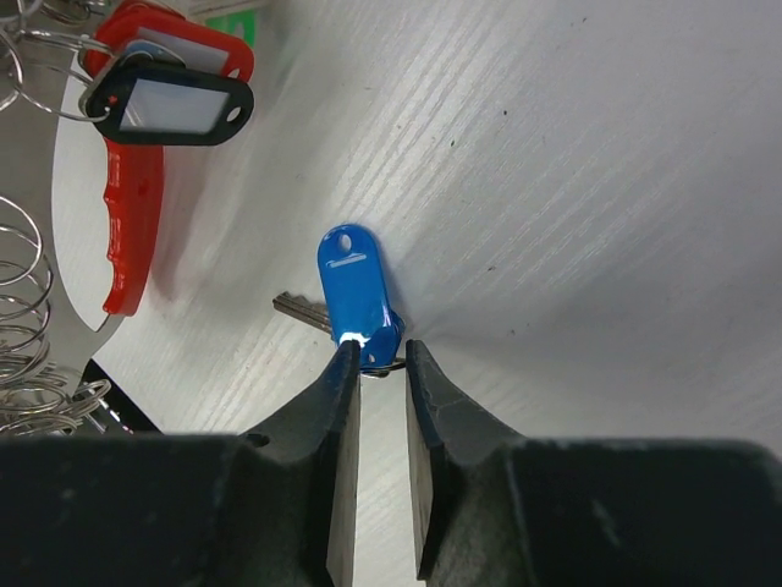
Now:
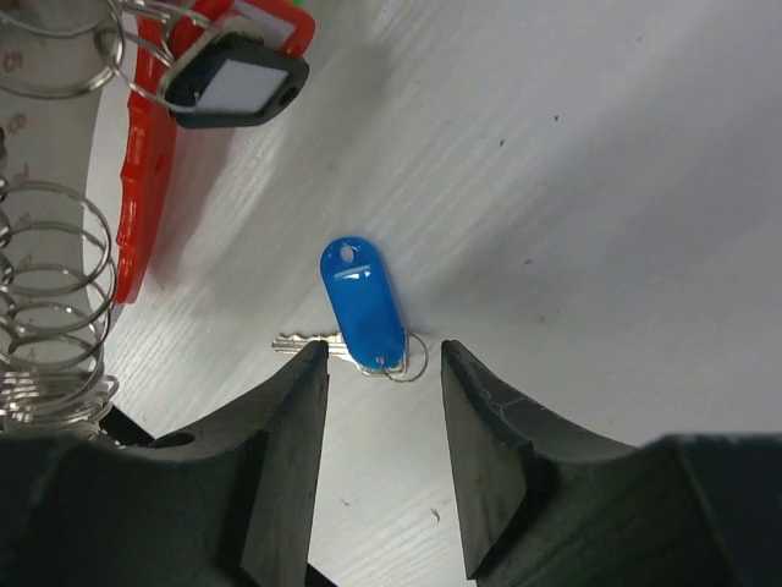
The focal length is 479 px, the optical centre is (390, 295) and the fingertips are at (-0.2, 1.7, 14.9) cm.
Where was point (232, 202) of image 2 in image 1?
[215, 217]
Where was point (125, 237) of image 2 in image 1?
[115, 253]
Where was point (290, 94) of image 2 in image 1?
[242, 115]
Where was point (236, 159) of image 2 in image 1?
[215, 177]
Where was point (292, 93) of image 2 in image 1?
[243, 113]
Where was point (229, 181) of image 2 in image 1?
[210, 198]
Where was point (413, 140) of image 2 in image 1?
[373, 143]
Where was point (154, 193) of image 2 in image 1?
[144, 213]
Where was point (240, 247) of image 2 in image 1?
[224, 259]
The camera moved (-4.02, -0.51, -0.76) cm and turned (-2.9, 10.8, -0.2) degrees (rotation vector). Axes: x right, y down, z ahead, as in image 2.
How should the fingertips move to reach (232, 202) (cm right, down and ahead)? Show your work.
In image 1: (215, 217)
Lens distortion: small
Without the rotation = (215, 217) rotated by (2.9, -10.8, 0.2) degrees = (101, 182)
Disparity in x = 101 - 232 = -131 px
Pixels from centre = 101 - 390 = -289 px
Depth = (focal length × move right - pixels from centre × move ahead) / disparity = (479 × (-4.02) - (-289) × (-0.76)) / (-131) = (-1925.58 - 219.64) / (-131) = -2145.22 / (-131) = 16.4 cm
Right of the camera = (x - centre x) × depth / focal length = (232 - 390) × 16.4 / 479 = -5.4 cm
Down from the camera = (y - centre y) × depth / focal length = (202 - 295) × 16.4 / 479 = -3.2 cm
Offset = (right, down, depth) - fingertips = (-5.4, -3.2, 16.4) - (-0.2, 1.7, 14.9) = (-5.2, -4.9, 1.5) cm
If I closed now, would that point be between the fingertips? no
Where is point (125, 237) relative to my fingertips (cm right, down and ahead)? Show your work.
In image 1: (115, 253)
Lens distortion: small
Without the rotation = (115, 253) rotated by (2.9, -10.8, 0.2) degrees = (-24, 219)
Disparity in x = -24 - 125 = -149 px
Pixels from centre = -24 - 390 = -414 px
Depth = (focal length × move right - pixels from centre × move ahead) / disparity = (479 × (-4.02) - (-414) × (-0.76)) / (-149) = (-1925.58 - 314.64) / (-149) = -2240.22 / (-149) = 15.0 cm
Right of the camera = (x - centre x) × depth / focal length = (125 - 390) × 15.0 / 479 = -8.3 cm
Down from the camera = (y - centre y) × depth / focal length = (237 - 295) × 15.0 / 479 = -1.8 cm
Offset = (right, down, depth) - fingertips = (-8.3, -1.8, 15.0) - (-0.2, 1.7, 14.9) = (-8.1, -3.5, 0.1) cm
If I closed now, would that point be between the fingertips? no
